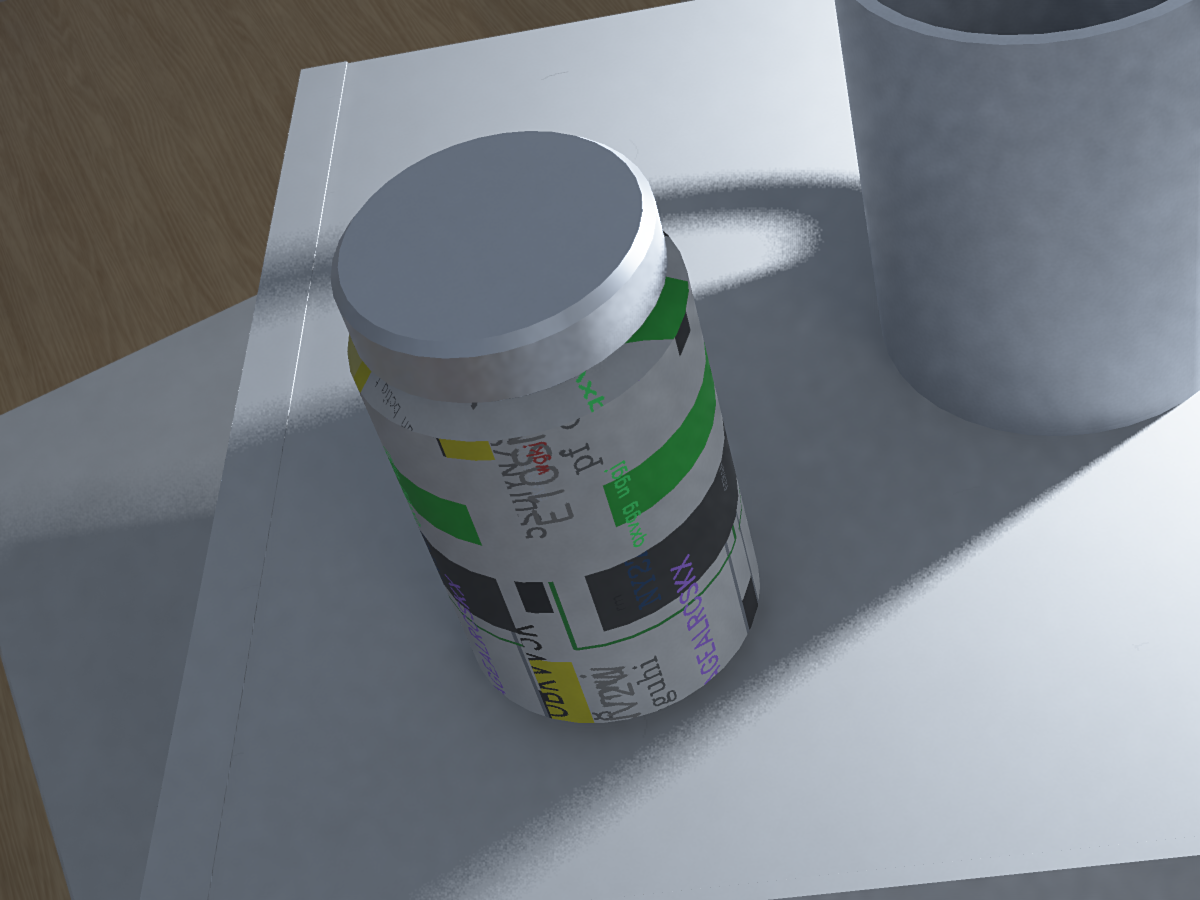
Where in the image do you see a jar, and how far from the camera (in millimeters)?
(552, 420), 321 millimeters

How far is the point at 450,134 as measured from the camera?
54.7cm

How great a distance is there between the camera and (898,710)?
14.90 inches

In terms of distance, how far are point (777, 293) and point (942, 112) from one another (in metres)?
0.113

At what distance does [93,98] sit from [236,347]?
1.754 meters

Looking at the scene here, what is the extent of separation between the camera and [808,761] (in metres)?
0.375

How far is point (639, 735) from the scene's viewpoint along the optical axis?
388 mm

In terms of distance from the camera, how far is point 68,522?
3.774ft

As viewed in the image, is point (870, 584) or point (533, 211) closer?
point (533, 211)

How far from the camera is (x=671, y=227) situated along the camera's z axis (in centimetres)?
49.7

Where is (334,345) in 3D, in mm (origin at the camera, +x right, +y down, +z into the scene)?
(-71, -28, 494)

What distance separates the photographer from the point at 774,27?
0.549m

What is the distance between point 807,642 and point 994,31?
0.154 m

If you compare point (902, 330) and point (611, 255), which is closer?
point (611, 255)

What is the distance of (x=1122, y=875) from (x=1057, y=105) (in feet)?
0.480

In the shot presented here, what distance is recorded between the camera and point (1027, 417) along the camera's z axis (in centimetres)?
41.7

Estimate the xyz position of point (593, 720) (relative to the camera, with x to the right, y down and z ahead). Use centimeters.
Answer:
(-0.1, 5.6, 38.4)

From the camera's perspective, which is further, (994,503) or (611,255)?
(994,503)
